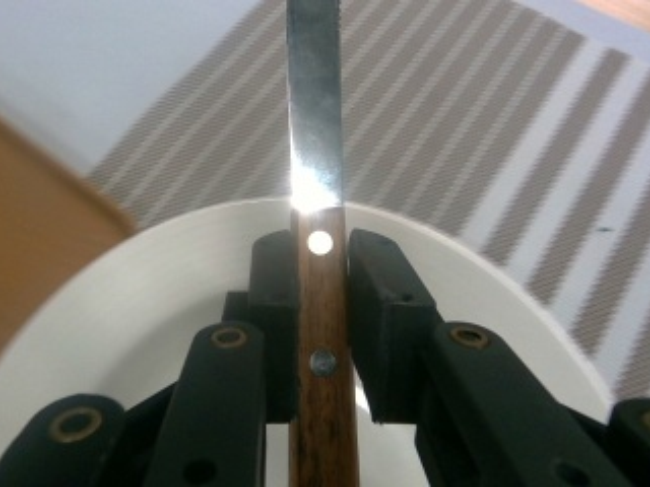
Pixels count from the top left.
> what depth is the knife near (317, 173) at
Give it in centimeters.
9.5 centimeters
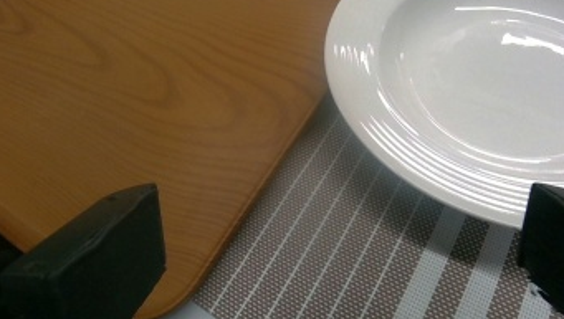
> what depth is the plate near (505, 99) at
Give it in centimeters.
19.4 centimeters
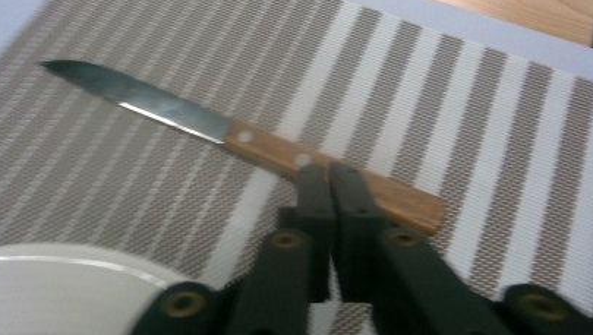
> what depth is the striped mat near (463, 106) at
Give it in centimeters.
15.6 centimeters
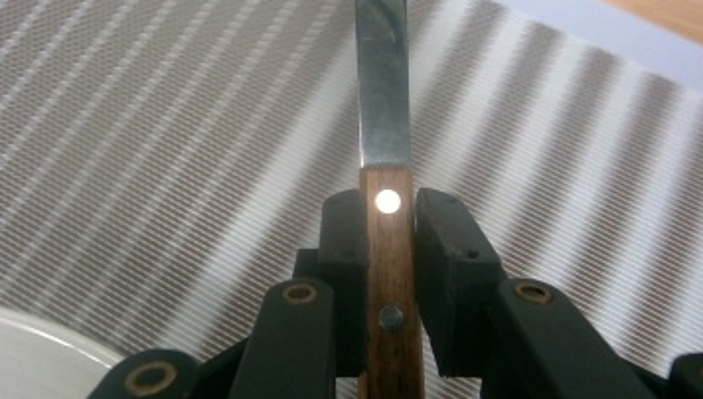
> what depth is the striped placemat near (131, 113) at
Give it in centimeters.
14.4 centimeters
